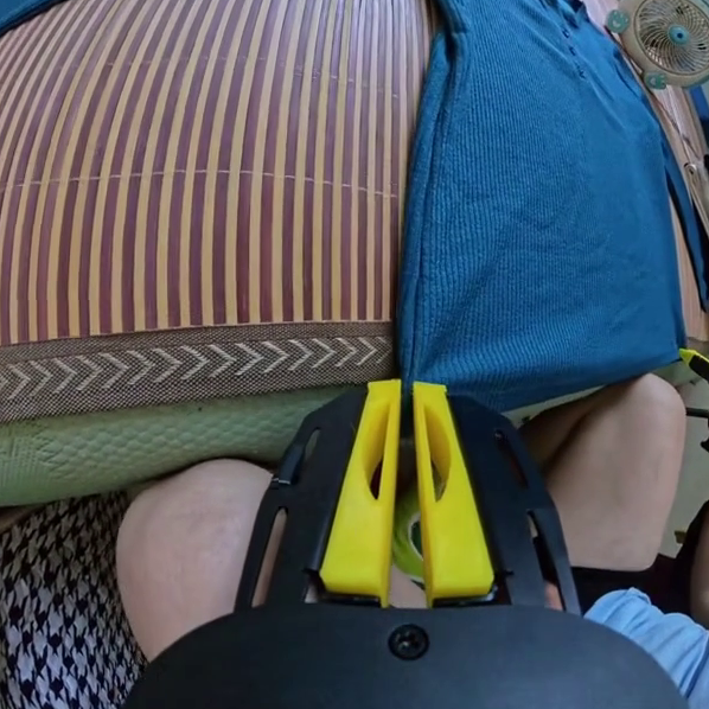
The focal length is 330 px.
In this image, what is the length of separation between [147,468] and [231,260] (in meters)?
0.124

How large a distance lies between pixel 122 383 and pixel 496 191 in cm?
26.4

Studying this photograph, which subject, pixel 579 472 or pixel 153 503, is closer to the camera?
pixel 153 503

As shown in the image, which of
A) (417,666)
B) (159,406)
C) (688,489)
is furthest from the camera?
(688,489)

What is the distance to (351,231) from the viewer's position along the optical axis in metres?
0.185

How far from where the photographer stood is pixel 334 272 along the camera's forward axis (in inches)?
7.25

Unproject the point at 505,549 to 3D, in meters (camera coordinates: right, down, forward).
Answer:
(0.032, 0.042, 0.059)

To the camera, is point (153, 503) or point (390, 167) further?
point (390, 167)

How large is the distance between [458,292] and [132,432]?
0.672 feet

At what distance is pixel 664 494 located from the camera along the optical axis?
0.319 metres

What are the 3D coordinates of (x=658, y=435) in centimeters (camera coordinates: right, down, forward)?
(43.0, 10.8, 33.5)

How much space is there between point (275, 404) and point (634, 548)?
0.515m

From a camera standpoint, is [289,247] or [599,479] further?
[599,479]

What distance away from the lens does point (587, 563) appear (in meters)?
0.321

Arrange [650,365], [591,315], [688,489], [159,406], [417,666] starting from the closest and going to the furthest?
[417,666] < [159,406] < [591,315] < [650,365] < [688,489]

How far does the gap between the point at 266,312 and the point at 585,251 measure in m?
0.296

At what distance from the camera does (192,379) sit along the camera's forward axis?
157 mm

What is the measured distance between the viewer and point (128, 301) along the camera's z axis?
0.465 ft

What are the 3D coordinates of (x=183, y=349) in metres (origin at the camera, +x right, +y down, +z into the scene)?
(-0.085, -0.004, 0.154)

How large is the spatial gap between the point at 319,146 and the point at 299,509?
18.5 centimetres

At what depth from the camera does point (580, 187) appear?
268mm

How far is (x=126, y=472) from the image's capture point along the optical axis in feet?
0.524

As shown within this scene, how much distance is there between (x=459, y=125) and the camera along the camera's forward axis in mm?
204
